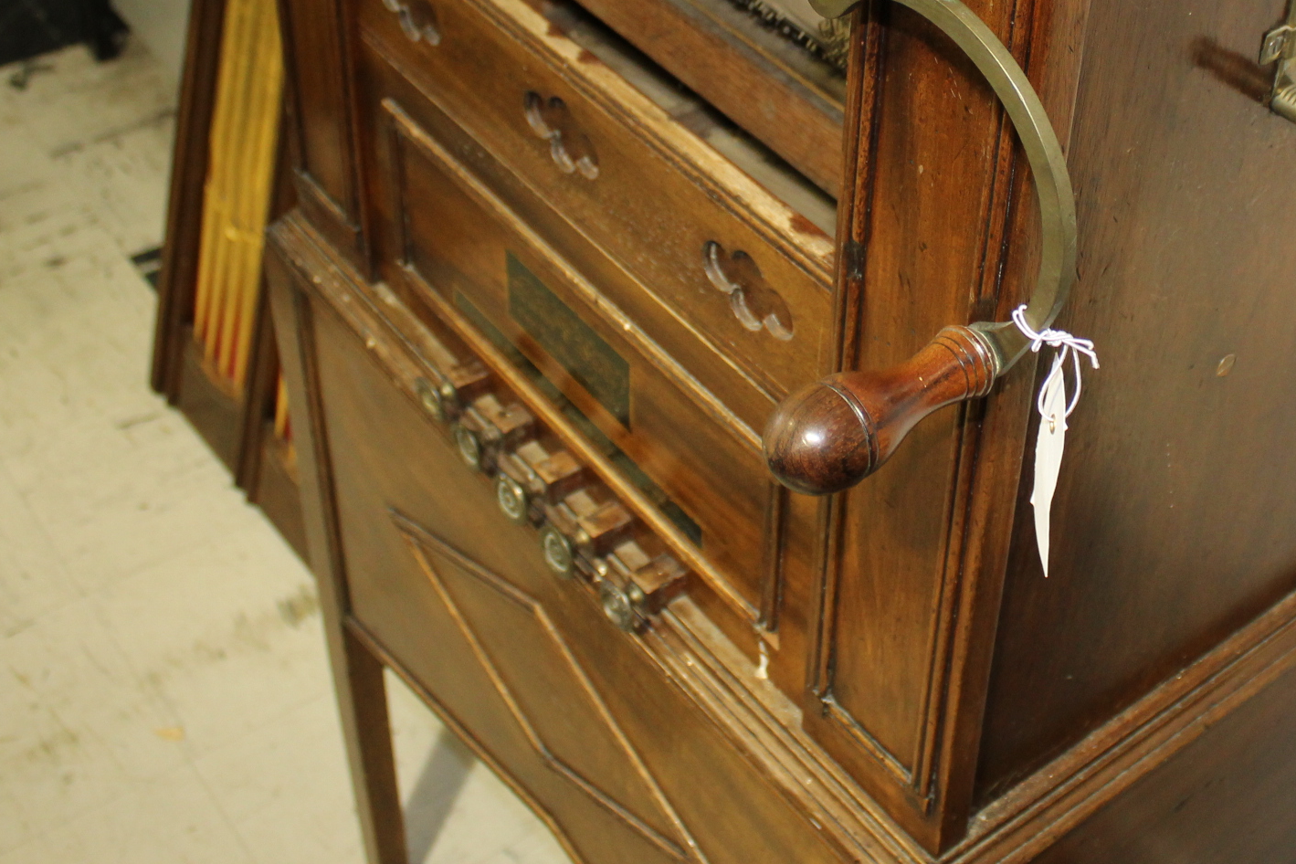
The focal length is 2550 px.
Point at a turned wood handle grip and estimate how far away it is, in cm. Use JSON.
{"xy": [871, 412], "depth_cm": 101.4}
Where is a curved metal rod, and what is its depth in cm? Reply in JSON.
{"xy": [999, 68], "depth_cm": 99.5}
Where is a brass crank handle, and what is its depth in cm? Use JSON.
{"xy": [956, 352], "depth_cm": 105.6}
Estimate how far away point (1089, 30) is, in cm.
101.1
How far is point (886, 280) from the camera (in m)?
1.15
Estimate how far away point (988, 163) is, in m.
1.06
